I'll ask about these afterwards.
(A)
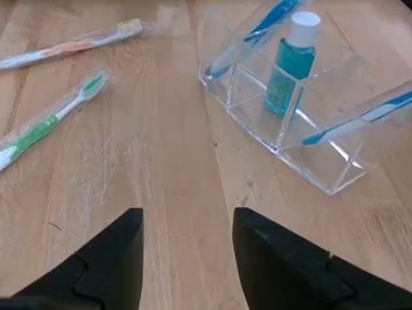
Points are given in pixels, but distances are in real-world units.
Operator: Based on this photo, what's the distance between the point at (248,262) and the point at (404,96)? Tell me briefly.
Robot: Best guess: 22.3 cm.
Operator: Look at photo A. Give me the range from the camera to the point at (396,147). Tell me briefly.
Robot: It's roughly 36.0 cm from the lens.
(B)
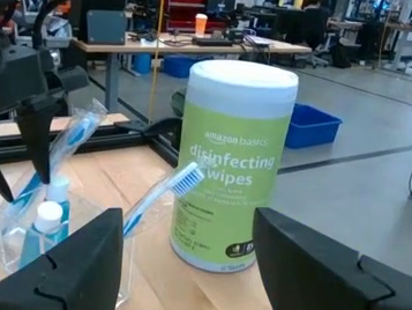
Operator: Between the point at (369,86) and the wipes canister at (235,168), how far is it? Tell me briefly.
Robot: Just about 574.9 cm.
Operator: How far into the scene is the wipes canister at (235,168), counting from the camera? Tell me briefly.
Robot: Its depth is about 36.1 cm.
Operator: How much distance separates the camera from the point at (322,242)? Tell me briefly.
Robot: 8.5 cm or so.
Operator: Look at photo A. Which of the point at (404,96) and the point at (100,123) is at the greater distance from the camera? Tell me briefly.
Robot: The point at (100,123) is the farther one.
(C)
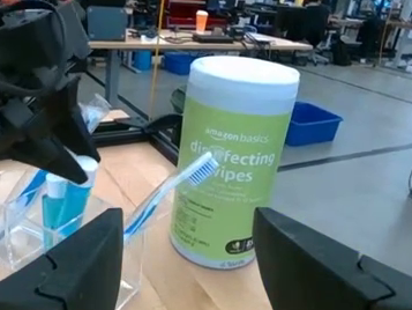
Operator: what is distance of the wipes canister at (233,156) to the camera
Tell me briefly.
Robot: The wipes canister at (233,156) sits about 35.6 cm away.
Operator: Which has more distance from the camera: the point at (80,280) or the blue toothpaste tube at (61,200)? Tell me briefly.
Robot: Farther: the blue toothpaste tube at (61,200)
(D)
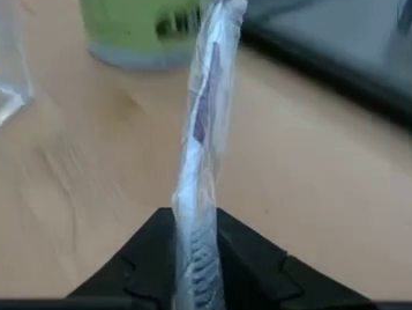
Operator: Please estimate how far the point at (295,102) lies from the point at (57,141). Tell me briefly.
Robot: Straight line: 15.5 cm.
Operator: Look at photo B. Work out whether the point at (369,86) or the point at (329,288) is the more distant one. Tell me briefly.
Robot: The farther one is the point at (369,86).
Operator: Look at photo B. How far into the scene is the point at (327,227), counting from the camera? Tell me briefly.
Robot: Close to 214.3 cm.
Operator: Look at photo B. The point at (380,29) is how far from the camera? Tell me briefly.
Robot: About 614.7 cm.
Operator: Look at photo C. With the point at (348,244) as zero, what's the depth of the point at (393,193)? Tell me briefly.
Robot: I'd say 59.9 cm.
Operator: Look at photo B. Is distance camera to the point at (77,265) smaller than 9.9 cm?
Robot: Yes.
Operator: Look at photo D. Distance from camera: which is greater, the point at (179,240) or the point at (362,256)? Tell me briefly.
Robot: The point at (362,256).
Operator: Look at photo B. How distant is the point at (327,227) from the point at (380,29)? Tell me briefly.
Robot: That's roughly 503.5 cm.
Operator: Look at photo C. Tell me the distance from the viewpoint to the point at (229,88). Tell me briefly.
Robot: I'd say 33.4 cm.
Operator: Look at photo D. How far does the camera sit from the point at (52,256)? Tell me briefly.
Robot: Somewhere near 15.8 cm.
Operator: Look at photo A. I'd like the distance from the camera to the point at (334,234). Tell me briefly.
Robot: The point at (334,234) sits about 29.0 cm away.
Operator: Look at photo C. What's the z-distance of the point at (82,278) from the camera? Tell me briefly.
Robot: The depth is 6.3 cm.
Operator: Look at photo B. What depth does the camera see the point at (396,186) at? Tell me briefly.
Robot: 273.4 cm from the camera.
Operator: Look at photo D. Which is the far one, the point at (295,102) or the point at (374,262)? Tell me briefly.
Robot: The farther one is the point at (295,102).
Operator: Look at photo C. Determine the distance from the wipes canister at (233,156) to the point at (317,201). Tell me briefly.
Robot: Roughly 212.2 cm in a straight line.
